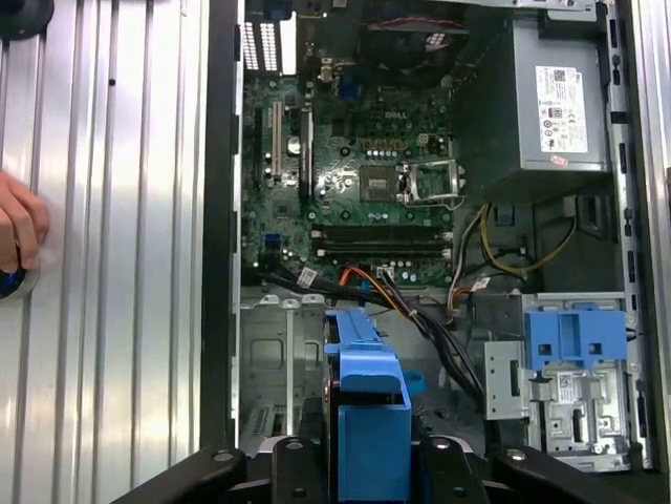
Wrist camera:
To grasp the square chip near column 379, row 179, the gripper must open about 0.043 metres.
